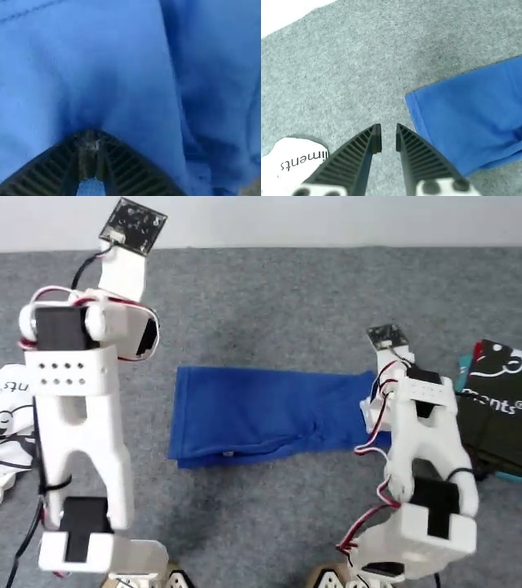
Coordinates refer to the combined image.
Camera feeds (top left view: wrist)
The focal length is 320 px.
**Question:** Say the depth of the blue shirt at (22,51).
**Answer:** 11 centimetres.

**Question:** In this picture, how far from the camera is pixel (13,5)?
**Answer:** 11 centimetres.

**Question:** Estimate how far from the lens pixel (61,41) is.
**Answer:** 11 centimetres.

